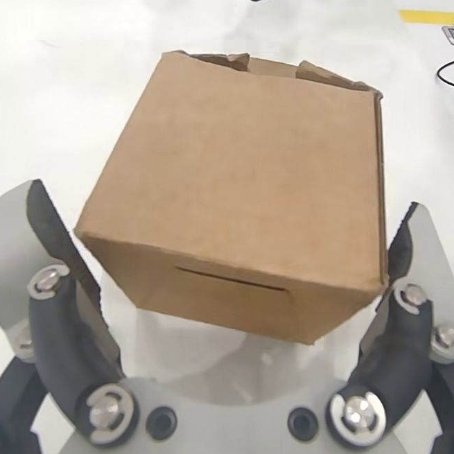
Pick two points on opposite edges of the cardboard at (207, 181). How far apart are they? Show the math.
Real size ~ 8.5 cm
Endpoints: (108, 159), (384, 221)
Size in pixels = sqrt((384 - 108)**2 + (221 - 159)**2) = 283 px
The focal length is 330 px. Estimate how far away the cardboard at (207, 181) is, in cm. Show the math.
Distance from the camera = focal length * real size / size in pixels = 330 * 8.5 / 283 = 9.9 cm
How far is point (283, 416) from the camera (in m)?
0.058
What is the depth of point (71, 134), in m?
0.207
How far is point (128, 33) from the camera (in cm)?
26.8
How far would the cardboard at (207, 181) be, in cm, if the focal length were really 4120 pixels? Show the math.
Distance from the camera = focal length * real size / size in pixels = 4120 * 8.5 / 283 = 123.7 cm
